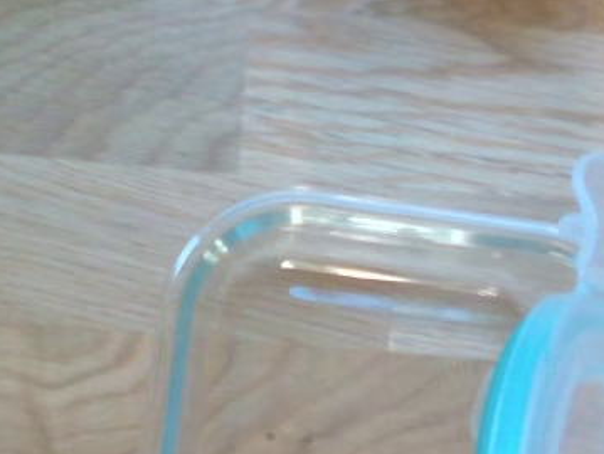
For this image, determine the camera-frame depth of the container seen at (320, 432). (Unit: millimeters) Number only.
312

